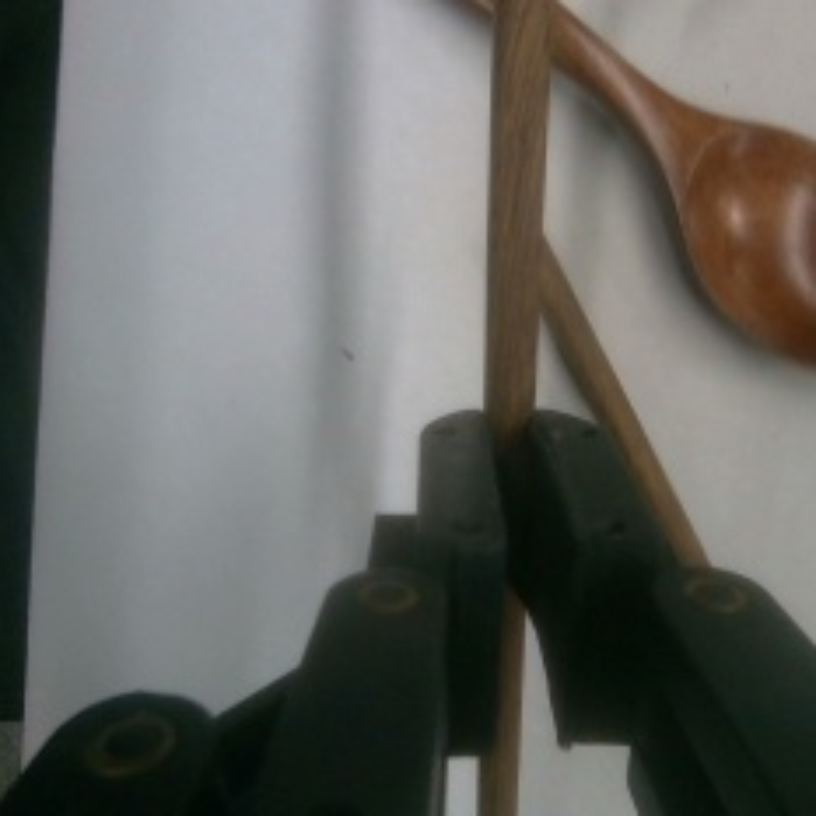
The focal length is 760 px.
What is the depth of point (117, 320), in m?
0.143
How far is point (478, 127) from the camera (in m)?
0.151
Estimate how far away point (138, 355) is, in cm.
14.5
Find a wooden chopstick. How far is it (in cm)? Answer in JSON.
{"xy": [516, 264], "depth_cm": 8.6}
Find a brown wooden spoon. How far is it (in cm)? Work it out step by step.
Location: (793, 239)
Endpoints: (688, 265), (779, 128)
Apparent size = √((779 − 688)² + (265 − 128)²) = 164 px
Real size ≈ 3.2 cm
Depth = focal length × real size ÷ apparent size = 760 × 3.2 ÷ 164 = 14.8 cm
